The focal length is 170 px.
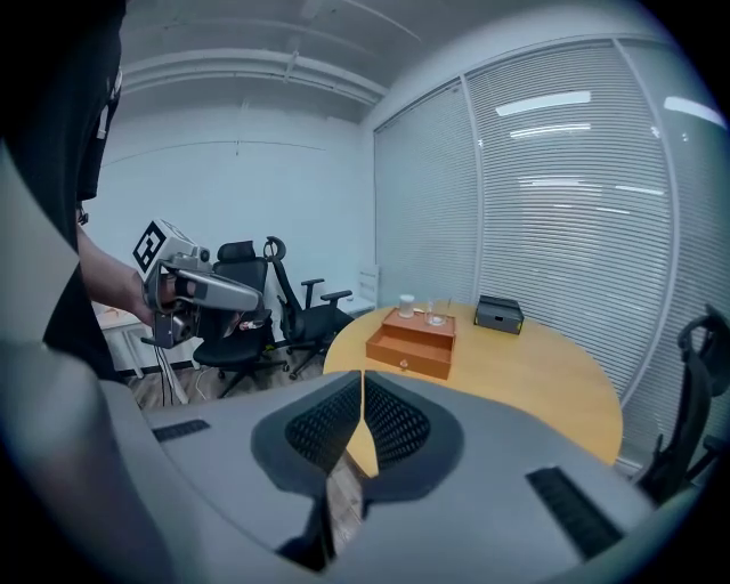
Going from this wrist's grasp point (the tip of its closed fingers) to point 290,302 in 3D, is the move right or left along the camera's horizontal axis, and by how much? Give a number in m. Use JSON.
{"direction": "left", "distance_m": 0.528}

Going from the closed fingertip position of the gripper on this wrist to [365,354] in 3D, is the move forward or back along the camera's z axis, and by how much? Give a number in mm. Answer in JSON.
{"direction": "forward", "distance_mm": 404}

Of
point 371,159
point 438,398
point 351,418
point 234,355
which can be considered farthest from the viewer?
point 371,159

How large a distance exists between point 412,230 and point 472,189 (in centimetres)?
57.2

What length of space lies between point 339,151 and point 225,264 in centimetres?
166.2

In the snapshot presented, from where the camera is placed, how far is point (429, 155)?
42.47 inches

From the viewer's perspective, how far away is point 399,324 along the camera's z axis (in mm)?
561

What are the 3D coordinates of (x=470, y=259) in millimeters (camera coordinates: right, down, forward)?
(674, -190, 1000)

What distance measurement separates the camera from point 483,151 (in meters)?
0.753

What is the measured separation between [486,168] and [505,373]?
1.091 meters

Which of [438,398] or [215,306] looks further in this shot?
[215,306]

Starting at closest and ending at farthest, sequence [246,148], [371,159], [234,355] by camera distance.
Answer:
[234,355], [246,148], [371,159]

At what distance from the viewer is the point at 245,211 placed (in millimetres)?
1290

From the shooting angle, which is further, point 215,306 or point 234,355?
point 234,355

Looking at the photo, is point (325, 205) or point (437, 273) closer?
point (437, 273)

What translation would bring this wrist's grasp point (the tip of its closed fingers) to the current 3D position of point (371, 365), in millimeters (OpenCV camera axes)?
(22, 164, 354)

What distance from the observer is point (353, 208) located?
1825 millimetres

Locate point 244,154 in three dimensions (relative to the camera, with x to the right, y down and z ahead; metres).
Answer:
(-1.135, -1.258, 1.154)

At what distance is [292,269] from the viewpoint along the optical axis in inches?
63.81

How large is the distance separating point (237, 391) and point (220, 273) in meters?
0.971

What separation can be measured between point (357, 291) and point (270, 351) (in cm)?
118.8

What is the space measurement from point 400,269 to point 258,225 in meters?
1.384

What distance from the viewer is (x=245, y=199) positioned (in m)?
1.266

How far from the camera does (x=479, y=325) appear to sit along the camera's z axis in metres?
0.657

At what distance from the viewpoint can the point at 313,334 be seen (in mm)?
1222

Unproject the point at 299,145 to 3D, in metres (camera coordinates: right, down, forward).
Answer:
(-0.685, -1.478, 1.394)

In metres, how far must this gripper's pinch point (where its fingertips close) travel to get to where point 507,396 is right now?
0.447
